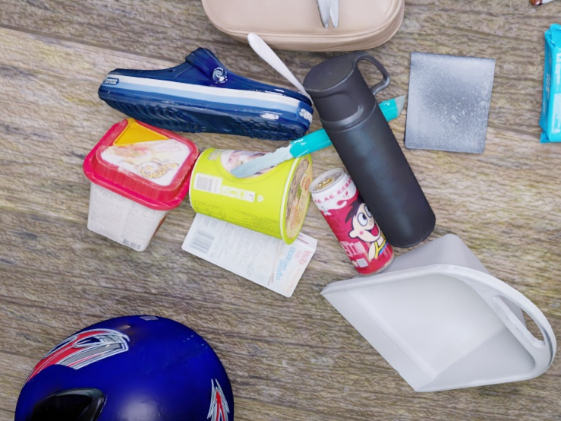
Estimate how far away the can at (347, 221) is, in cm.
86.3
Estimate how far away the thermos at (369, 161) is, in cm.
78.4
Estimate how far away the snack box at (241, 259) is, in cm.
90.2
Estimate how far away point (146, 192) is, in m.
0.776
